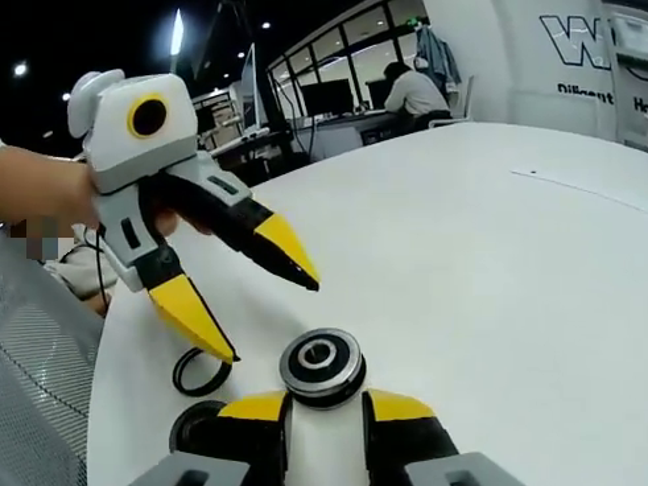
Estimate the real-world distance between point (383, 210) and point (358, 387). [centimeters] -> 23 centimeters
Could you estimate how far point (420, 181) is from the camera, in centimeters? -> 38 centimeters
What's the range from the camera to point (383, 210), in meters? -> 0.32 meters
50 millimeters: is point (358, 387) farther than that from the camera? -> yes
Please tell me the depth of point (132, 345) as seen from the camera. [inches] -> 8 inches
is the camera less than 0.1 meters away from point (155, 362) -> no
